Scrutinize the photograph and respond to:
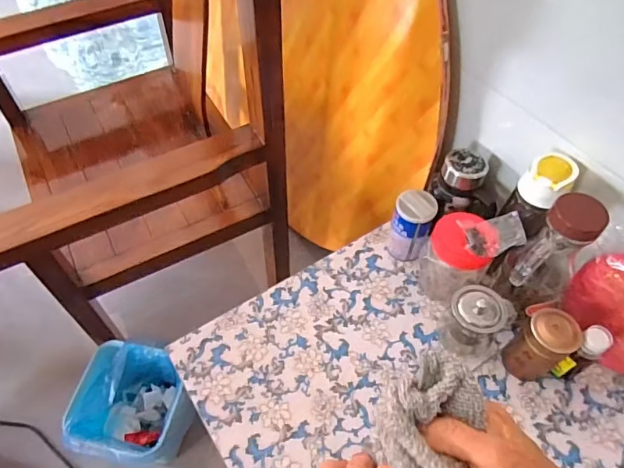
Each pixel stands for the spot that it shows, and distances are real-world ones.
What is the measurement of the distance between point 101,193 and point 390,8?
600 millimetres

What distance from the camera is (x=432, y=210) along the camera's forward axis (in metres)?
0.76

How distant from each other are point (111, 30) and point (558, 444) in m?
1.64

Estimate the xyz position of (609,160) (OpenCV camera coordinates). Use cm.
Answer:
(39.2, -9.7, 63.9)

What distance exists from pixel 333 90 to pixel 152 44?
107.0cm

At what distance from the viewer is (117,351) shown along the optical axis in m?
1.05

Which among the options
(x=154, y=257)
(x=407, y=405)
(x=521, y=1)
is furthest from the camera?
(x=154, y=257)

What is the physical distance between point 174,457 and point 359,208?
75.4cm

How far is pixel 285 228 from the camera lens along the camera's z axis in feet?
3.64

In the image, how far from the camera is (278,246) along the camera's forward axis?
115.3 cm

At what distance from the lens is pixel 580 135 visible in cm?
65.9

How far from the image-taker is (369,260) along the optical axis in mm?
846

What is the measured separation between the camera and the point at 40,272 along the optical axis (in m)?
0.82

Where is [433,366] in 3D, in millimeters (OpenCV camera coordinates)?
(79, 86, 313)

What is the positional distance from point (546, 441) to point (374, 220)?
1.848ft

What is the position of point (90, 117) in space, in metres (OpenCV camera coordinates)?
(-0.599, -0.315, 1.262)

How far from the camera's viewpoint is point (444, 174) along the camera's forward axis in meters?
0.78

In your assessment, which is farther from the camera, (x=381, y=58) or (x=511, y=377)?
(x=381, y=58)

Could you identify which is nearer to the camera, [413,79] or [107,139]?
[413,79]

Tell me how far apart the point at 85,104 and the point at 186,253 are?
1.852 ft

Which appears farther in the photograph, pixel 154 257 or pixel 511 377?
pixel 154 257

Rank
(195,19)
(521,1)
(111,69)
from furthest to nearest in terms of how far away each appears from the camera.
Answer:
(111,69)
(195,19)
(521,1)

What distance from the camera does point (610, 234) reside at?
679 millimetres
